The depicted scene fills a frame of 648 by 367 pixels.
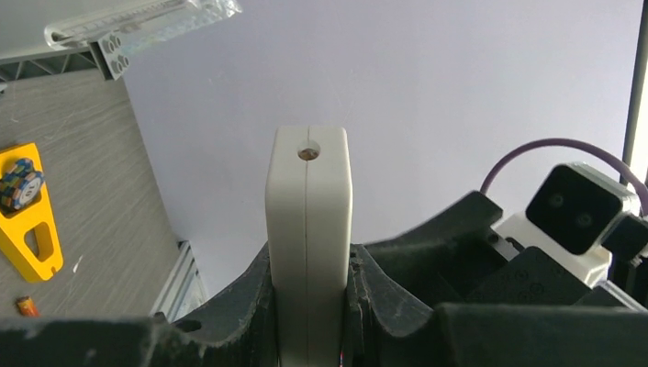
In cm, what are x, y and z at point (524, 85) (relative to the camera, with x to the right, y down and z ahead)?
(37.9, -18.4, 75.1)

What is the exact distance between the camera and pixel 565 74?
29.51 inches

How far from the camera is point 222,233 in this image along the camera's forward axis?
811mm

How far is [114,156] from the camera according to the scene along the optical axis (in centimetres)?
58.0

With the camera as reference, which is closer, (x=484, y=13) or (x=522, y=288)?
(x=522, y=288)

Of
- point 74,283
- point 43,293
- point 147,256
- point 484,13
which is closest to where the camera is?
point 43,293

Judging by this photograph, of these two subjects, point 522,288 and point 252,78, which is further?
point 252,78

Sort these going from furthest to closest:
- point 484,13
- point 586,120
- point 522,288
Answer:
point 586,120
point 484,13
point 522,288

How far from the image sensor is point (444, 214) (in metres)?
0.226

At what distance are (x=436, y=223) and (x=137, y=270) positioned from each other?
1.692 ft

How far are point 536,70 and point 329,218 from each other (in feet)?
2.604

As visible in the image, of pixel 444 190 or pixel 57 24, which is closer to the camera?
pixel 57 24

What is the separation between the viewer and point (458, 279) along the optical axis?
22.5cm

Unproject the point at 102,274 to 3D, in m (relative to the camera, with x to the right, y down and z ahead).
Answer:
(-0.280, 0.116, 0.495)

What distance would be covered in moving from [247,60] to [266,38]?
5.0 centimetres

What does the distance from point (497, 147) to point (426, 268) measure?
0.660 metres

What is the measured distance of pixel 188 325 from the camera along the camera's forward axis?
7.1cm

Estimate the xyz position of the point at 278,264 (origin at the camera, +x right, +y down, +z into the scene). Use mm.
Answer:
(-11, 20, 98)

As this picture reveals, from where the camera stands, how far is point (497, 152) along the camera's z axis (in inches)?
31.28

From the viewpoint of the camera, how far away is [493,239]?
23.4cm

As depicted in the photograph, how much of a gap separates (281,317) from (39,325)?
8.0cm

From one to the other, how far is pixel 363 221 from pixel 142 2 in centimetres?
57.5

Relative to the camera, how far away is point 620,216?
0.208 meters
